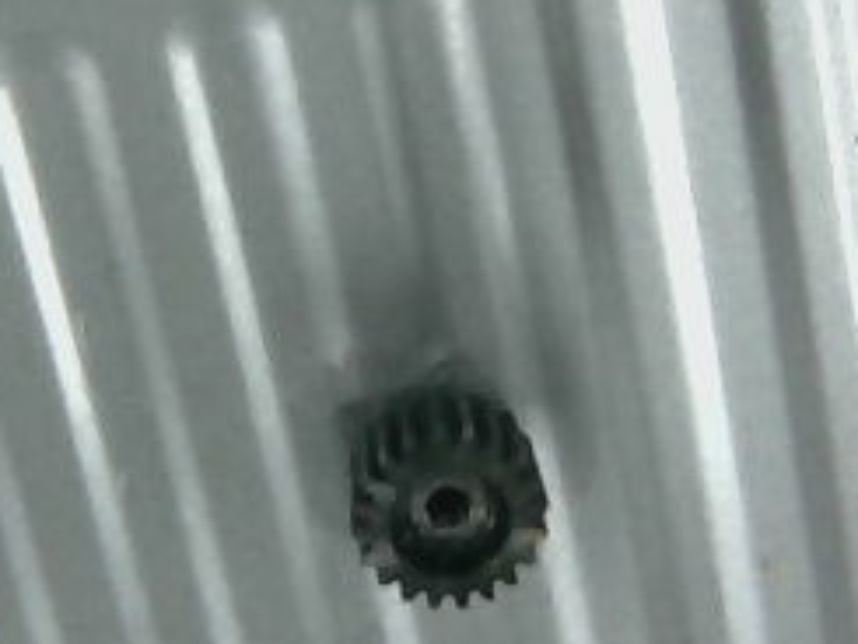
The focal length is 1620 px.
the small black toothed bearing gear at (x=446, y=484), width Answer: 21 millimetres
